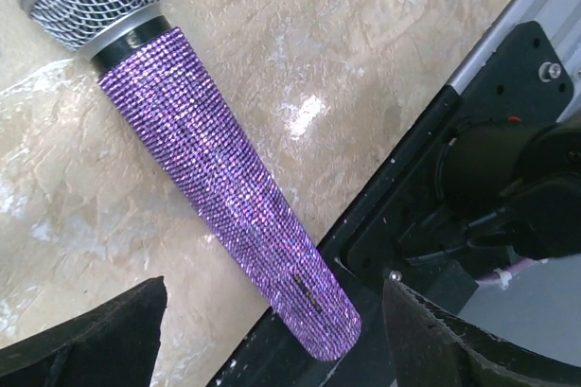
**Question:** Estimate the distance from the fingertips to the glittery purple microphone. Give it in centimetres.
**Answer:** 11.3

